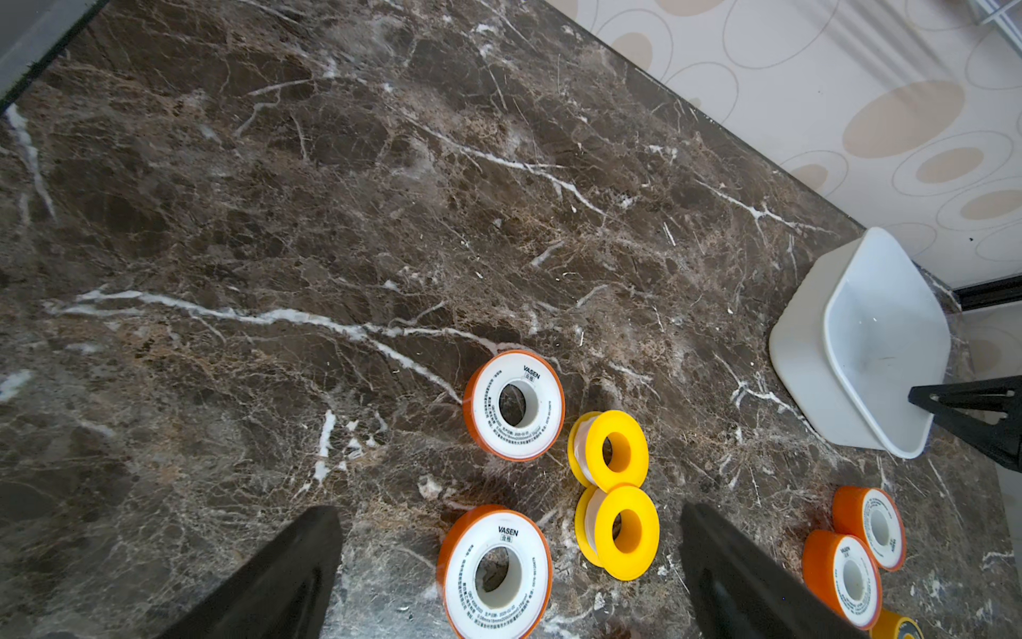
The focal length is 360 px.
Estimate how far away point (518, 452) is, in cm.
24.5
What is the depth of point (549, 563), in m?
0.236
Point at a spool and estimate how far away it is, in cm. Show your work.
Location: (502, 613)
Edge pixels: (437, 571), (552, 571)
Span in the image = 552 - 437 = 115 px
Actual span: about 7.5 cm
Distance = focal length * actual span / span in the image = 360 * 7.5 / 115 = 23.5 cm
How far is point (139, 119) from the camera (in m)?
0.228
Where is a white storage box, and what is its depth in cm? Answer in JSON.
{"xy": [860, 336], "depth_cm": 46.3}
